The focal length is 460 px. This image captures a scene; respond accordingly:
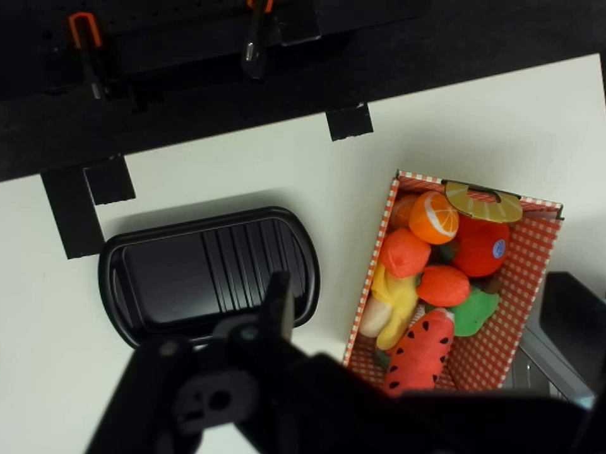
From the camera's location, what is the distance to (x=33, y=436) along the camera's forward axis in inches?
25.16

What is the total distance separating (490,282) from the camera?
0.50 m

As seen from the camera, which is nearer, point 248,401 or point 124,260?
point 248,401

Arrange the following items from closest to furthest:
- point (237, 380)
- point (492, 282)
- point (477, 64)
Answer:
point (237, 380) → point (492, 282) → point (477, 64)

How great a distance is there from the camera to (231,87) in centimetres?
124.1

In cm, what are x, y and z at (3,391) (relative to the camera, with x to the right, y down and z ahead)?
(-39.1, 21.5, 62.5)

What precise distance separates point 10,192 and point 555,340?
60.5 cm

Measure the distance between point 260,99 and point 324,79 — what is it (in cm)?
17.8

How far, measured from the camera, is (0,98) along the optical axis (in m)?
0.58

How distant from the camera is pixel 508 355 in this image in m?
0.50

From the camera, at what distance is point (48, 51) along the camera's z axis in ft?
1.86

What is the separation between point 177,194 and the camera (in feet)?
1.84

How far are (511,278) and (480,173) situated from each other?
0.422 feet

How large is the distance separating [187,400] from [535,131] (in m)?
0.54

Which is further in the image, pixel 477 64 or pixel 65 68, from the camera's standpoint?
pixel 477 64

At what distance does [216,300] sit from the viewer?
587 mm

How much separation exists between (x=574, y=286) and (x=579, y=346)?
0.02m

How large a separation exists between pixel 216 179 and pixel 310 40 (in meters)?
0.20

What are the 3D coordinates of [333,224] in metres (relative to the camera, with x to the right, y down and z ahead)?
(0.038, -0.003, 0.562)

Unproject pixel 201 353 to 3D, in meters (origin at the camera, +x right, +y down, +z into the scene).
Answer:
(-0.025, 0.031, 0.116)

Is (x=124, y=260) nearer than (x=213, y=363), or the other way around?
(x=213, y=363)

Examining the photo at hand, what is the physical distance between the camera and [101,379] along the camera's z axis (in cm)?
61.9

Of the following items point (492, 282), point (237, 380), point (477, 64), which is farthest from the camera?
point (477, 64)
